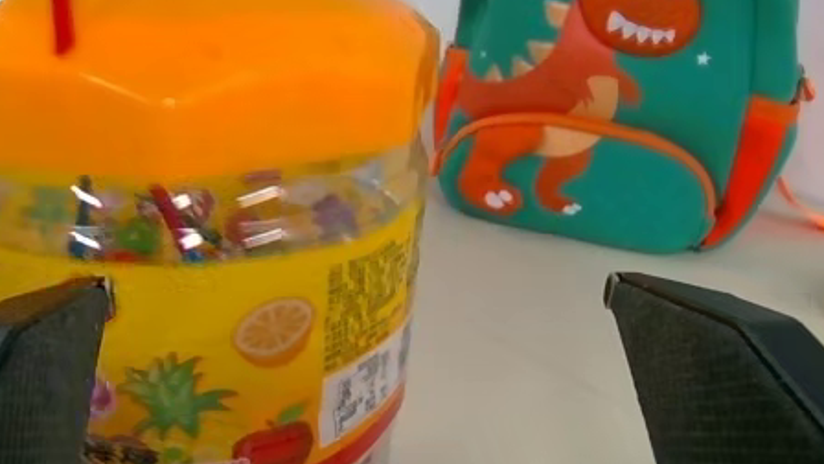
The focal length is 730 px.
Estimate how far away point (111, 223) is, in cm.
14.5
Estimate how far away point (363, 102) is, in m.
0.16
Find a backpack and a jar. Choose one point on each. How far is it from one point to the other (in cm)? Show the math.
Backpack: at (624, 87), depth ≈ 50.0 cm
Jar: at (216, 157), depth ≈ 14.2 cm
Offset across the image ≈ 24.7 cm
Depth offset = 50.0 − 14.2 = 35.8 cm
Distance = √(offset across the image² + depth offset²) = √(24.7² + 35.8²) = 43.5 cm
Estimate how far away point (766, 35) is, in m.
0.46
